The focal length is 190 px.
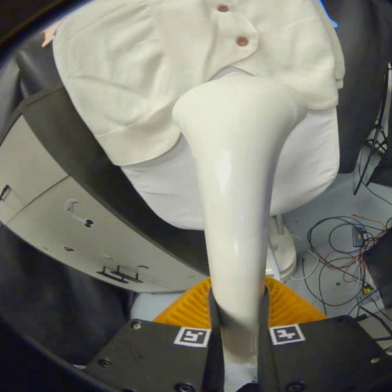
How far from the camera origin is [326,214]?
3.077 feet

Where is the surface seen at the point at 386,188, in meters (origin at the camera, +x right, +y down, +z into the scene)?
(1.234, -0.072, 0.825)

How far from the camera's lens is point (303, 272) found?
808mm

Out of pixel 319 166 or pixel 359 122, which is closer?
pixel 319 166

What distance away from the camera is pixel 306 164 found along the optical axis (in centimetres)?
27.3

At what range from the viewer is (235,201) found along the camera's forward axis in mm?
98

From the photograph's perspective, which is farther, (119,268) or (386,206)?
(386,206)

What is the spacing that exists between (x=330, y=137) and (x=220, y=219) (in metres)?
0.26

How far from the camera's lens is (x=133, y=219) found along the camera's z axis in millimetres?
400

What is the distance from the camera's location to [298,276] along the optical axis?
80.8cm

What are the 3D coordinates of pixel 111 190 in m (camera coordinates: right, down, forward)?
(-0.168, -0.013, 0.358)

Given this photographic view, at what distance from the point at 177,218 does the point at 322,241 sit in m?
0.88

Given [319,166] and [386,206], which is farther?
[386,206]

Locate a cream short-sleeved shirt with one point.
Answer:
[154,57]

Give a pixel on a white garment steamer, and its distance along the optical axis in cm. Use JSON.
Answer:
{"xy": [237, 176], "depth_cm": 9.9}

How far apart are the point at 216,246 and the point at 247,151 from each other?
0.06 metres

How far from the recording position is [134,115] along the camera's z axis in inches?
9.05

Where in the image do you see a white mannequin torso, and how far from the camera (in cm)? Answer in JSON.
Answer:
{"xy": [308, 158], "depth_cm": 26.5}

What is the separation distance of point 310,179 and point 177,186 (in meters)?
0.23

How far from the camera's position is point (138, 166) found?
282 millimetres
